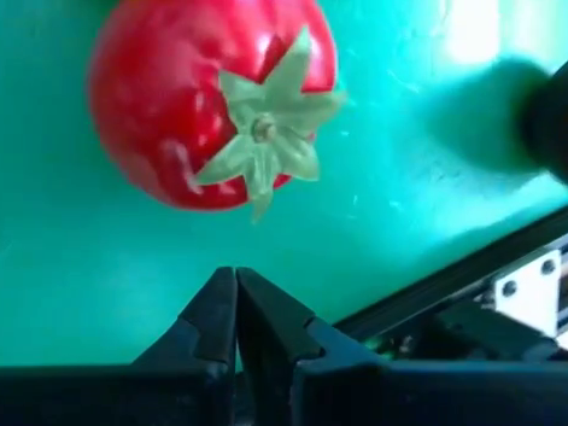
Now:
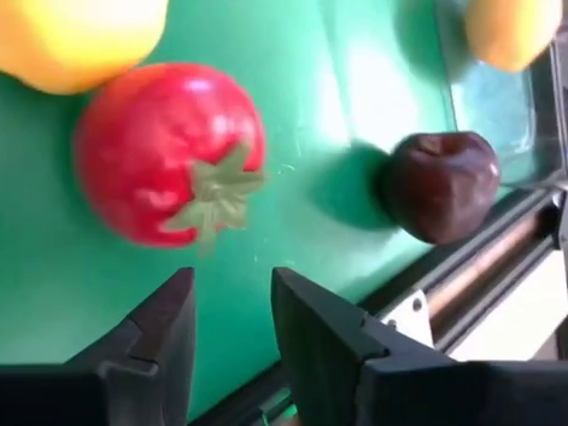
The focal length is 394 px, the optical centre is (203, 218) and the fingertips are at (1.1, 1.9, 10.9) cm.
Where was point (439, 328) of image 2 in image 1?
out of view
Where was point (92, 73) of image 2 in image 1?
out of view
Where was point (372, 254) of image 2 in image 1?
[498, 201]
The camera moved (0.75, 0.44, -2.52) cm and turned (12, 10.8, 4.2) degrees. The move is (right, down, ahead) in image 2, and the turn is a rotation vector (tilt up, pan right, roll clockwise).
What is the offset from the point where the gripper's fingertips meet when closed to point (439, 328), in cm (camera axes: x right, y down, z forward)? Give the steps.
Same point in image 1: out of view, so can't triangulate
Depth by eye ≈ 29.5 cm
Right of the camera ≈ 17.8 cm
Down from the camera ≈ 8.4 cm
From the fingertips = (right, down, depth) − fingertips = (17.8, 8.4, 29.5) − (1.1, 1.9, 10.9) = (16.7, 6.5, 18.6) cm
Between the fingers? no
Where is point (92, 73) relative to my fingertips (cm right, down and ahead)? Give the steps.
Same point in image 1: out of view, so can't triangulate
Depth by eye ≈ 13.6 cm
Right of the camera = (x − centre x) × depth ÷ focal length = (92 − 203) × 13.6 ÷ 394 = -3.8 cm
Down from the camera = (y − centre y) × depth ÷ focal length = (73 − 218) × 13.6 ÷ 394 = -5.0 cm
From the fingertips = (right, down, depth) − fingertips = (-3.8, -5.0, 13.6) − (1.1, 1.9, 10.9) = (-4.9, -6.9, 2.7) cm
Between the fingers? no
